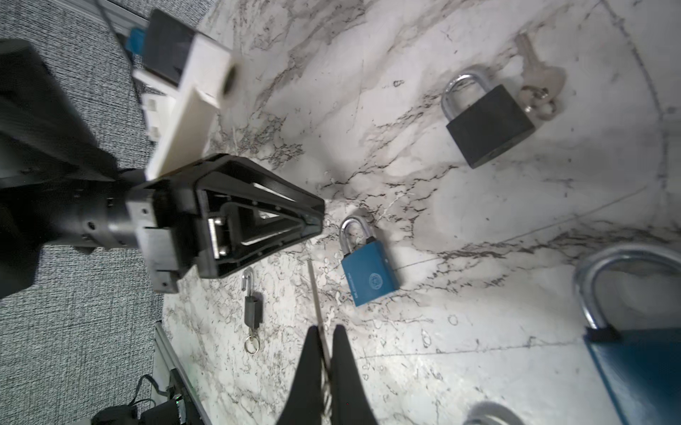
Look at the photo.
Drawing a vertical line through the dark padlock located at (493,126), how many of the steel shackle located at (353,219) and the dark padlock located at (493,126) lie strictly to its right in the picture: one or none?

None

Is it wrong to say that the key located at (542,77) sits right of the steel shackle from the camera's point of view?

No

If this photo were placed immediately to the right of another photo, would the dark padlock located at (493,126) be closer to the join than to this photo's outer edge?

No

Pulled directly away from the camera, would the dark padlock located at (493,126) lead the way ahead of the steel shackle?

No

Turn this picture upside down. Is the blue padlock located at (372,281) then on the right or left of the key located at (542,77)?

Right

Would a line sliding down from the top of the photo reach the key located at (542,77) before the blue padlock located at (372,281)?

Yes

